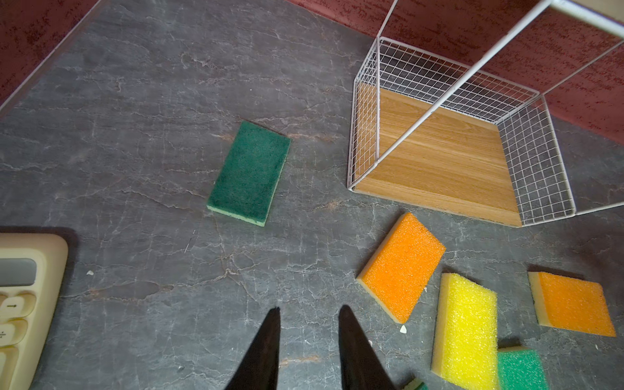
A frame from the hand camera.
Suppose the image is mirrored so that its top and bottom trade places. Is the yellow sponge at (464, 362) then on the left or right side? Answer: right
Is pulling the orange sponge at (395, 275) to the left in the photo a way to move it away from the green sponge at (241, 195)? Answer: no
If you pan a magnifier downward starting at the photo's top edge, which of the yellow sponge at (464, 362) or the green sponge at (241, 195) does it pass over first? Answer: the green sponge
Splitting the image with a vertical line between the orange sponge at (395, 275) and the green sponge at (241, 195), is the orange sponge at (395, 275) in the right or left part? Answer: right
Turning the photo 90 degrees so its right edge becomes the bottom, would the yellow sponge at (464, 362) be below or above the gripper? Answer: below
